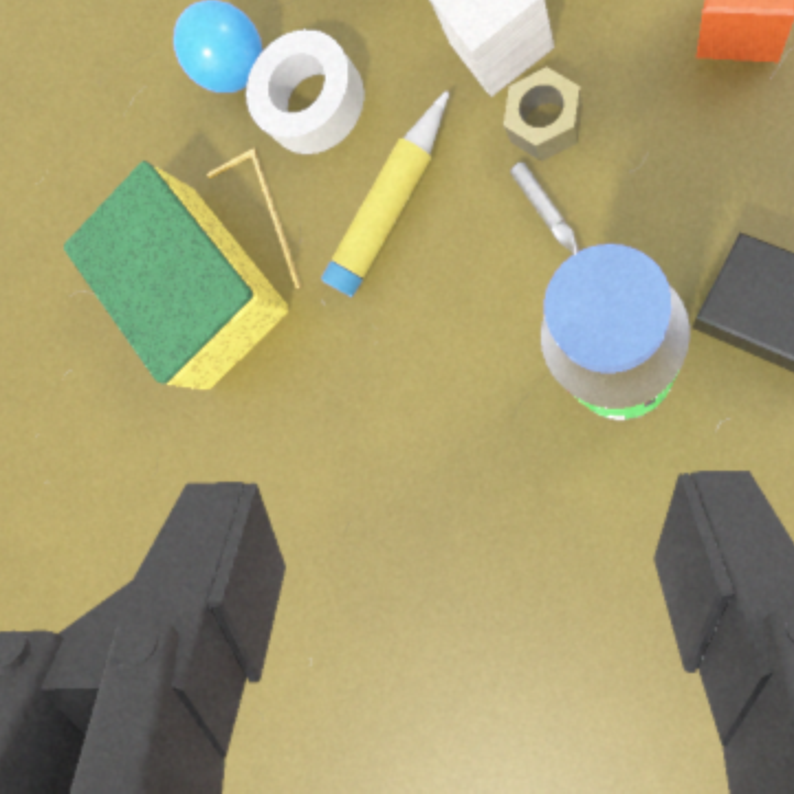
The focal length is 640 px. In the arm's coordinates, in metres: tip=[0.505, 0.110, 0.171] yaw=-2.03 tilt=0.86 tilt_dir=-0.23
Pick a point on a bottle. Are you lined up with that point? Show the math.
Bottle: at (614, 331)
Going straight down, the gripper lands at: (577, 476)
Gap right in the picture ≈ 0.023 m
Gap up in the picture ≈ 0.039 m
Picture right, in the arm's axes = (cos(yaw), sin(yaw)) = (cos(-2.03), sin(-2.03)) = (-0.443, -0.896)
Picture up, in the arm's axes = (-sin(yaw), cos(yaw)) = (0.896, -0.443)
Move = gap right × picture right + gap up × picture up = 0.023 × (-0.443, -0.896) + 0.039 × (0.896, -0.443) = (0.025, -0.038) m
Target = tip + move = (0.505, 0.110) + (0.025, -0.038) = (0.530, 0.072) m
Length of the move = √(0.025² + (-0.038)²) = 0.045 m
Lined up (within 0.02 m)? 0.045 ≥ 0.02, so no
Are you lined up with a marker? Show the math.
Marker: at (383, 203)
Going straight down, the gripper lands at: (577, 476)
Gap right in the picture ≈ -0.083 m
Gap up in the picture ≈ 0.130 m
Picture right, in the arm's axes = (cos(yaw), sin(yaw)) = (cos(-2.03), sin(-2.03)) = (-0.443, -0.896)
Picture up, in the arm's axes = (-sin(yaw), cos(yaw)) = (0.896, -0.443)
Move = gap right × picture right + gap up × picture up = -0.083 × (-0.443, -0.896) + 0.130 × (0.896, -0.443) = (0.153, 0.017) m
Target = tip + move = (0.505, 0.110) + (0.153, 0.017) = (0.658, 0.127) m
Length of the move = √(0.153² + 0.017²) = 0.154 m
Lined up (within 0.02 m)? 0.154 ≥ 0.02, so no
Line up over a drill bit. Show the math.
Drill bit: at (544, 207)
Going straight down, the gripper lands at: (577, 476)
Gap right in the picture ≈ -0.009 m
Gap up in the picture ≈ 0.122 m
Picture right, in the arm's axes = (cos(yaw), sin(yaw)) = (cos(-2.03), sin(-2.03)) = (-0.443, -0.896)
Picture up, in the arm's axes = (-sin(yaw), cos(yaw)) = (0.896, -0.443)
Move = gap right × picture right + gap up × picture up = -0.009 × (-0.443, -0.896) + 0.122 × (0.896, -0.443) = (0.113, -0.046) m
Target = tip + move = (0.505, 0.110) + (0.113, -0.046) = (0.618, 0.064) m
Length of the move = √(0.113² + (-0.046)²) = 0.122 m
Lined up before moving (within 0.02 m)? 0.122 ≥ 0.02, so no
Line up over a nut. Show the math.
Nut: at (535, 97)
Going straight down, the gripper lands at: (577, 476)
Gap right in the picture ≈ -0.011 m
Gap up in the picture ≈ 0.175 m
Picture right, in the arm's axes = (cos(yaw), sin(yaw)) = (cos(-2.03), sin(-2.03)) = (-0.443, -0.896)
Picture up, in the arm's axes = (-sin(yaw), cos(yaw)) = (0.896, -0.443)
Move = gap right × picture right + gap up × picture up = -0.011 × (-0.443, -0.896) + 0.175 × (0.896, -0.443) = (0.162, -0.068) m
Target = tip + move = (0.505, 0.110) + (0.162, -0.068) = (0.667, 0.042) m
Length of the move = √(0.162² + (-0.068)²) = 0.176 m
Lined up before moving (within 0.02 m)? 0.176 ≥ 0.02, so no
